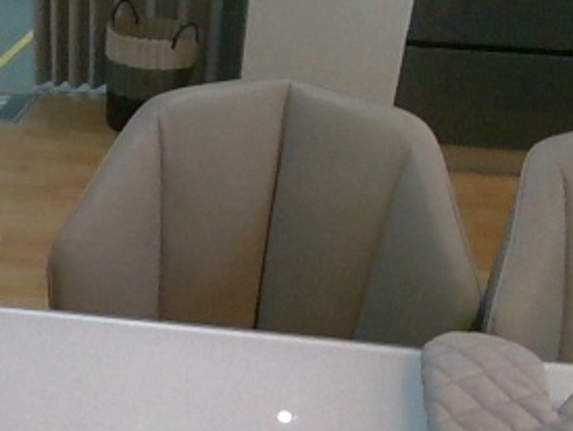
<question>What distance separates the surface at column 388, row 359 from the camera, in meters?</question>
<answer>0.804 meters</answer>
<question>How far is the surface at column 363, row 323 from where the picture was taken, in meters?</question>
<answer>0.899 meters</answer>
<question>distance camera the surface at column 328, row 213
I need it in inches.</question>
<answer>34.7 inches</answer>
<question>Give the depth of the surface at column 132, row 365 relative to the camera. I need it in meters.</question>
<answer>0.747 meters</answer>
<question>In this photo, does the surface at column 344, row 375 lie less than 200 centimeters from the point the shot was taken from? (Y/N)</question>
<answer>Y</answer>
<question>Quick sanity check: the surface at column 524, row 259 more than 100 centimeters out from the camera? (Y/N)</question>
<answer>N</answer>
